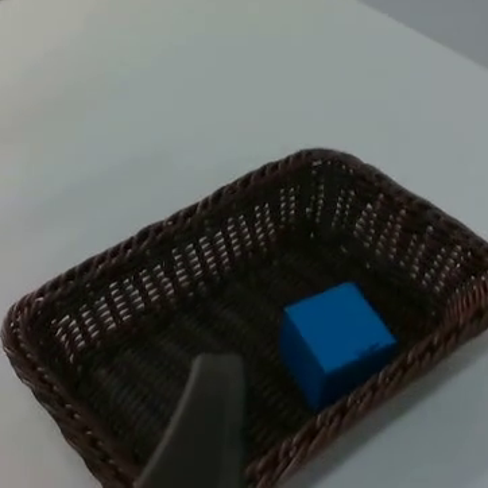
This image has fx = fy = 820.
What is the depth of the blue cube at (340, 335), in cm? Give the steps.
Real size ≈ 6.5 cm
Opposite edges: (289, 368), (375, 313)
Apparent size = √((375 - 289)² + (368 - 313)²) = 102 px
Depth = focal length × real size / apparent size = 820 × 6.5 / 102 = 52.3 cm
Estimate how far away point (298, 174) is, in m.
0.61
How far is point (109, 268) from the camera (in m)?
0.54
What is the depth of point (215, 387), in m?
0.10
